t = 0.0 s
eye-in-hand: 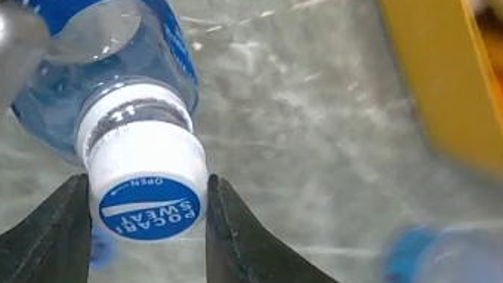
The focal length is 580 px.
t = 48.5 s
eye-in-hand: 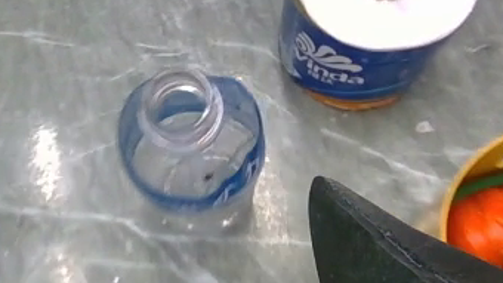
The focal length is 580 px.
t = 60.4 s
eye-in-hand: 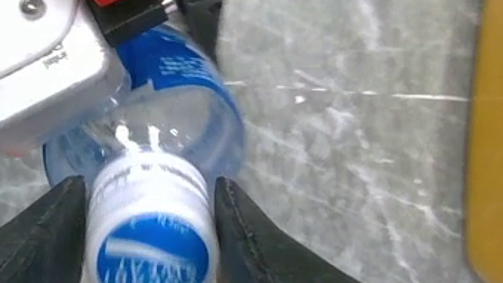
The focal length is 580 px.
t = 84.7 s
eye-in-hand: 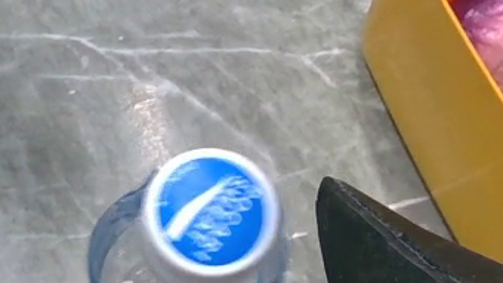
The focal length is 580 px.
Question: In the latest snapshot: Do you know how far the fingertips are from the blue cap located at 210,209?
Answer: About 1.1 inches

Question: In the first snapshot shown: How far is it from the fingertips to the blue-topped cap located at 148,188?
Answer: About 0.7 inches

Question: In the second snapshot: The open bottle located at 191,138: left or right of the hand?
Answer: Right

